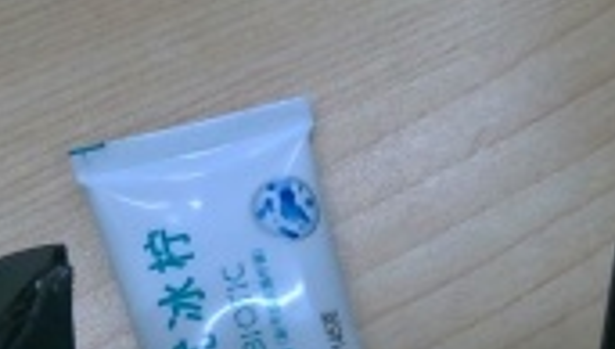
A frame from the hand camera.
sensor-to-point 588,102 distance (cm)	15.8
point 145,228 z-depth (cm)	13.8
point 577,257–point 418,228 distance (cm)	3.0
Euclidean point 34,23–point 303,131 (cm)	6.2
dist point 588,102 to point 145,228 (cm)	8.9
point 34,23 camera distance (cm)	16.3
lens-to-point 408,59 distance (cm)	16.0
